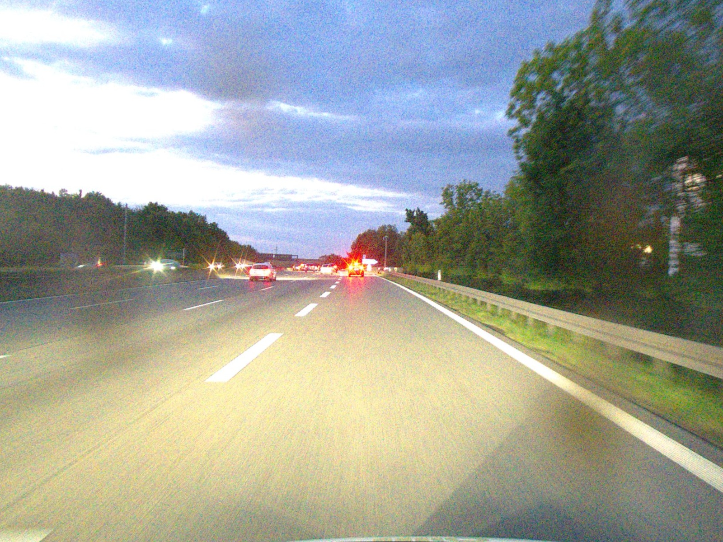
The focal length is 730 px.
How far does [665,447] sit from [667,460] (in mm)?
466

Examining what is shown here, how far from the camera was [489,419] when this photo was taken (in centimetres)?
733

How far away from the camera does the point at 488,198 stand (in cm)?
5546

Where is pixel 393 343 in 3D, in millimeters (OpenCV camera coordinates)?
(628, 1352, 14368)

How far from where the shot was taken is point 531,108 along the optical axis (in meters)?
27.0

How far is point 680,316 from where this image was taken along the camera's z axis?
1507 centimetres

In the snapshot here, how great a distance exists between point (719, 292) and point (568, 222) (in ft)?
37.8

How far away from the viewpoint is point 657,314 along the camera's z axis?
1687cm

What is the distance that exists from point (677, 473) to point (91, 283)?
35273 mm

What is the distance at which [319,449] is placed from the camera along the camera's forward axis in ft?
20.2

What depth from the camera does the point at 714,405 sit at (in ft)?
24.5

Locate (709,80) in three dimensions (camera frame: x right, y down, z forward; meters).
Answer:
(6.73, -3.52, 13.85)

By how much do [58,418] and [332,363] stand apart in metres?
4.66

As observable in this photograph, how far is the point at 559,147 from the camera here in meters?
23.9

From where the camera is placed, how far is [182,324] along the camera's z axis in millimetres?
18488

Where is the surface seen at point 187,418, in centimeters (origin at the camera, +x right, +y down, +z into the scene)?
(-172, 139, 730)

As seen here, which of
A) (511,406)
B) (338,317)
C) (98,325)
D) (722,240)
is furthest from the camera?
(338,317)

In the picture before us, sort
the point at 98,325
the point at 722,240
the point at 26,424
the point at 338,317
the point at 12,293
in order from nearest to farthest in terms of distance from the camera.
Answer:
the point at 26,424, the point at 722,240, the point at 98,325, the point at 338,317, the point at 12,293

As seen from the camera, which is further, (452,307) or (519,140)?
(519,140)

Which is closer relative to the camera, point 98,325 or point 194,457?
point 194,457

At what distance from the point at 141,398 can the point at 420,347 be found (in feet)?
21.0

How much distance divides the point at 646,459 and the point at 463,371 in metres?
4.86

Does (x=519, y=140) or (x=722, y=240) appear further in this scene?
(x=519, y=140)
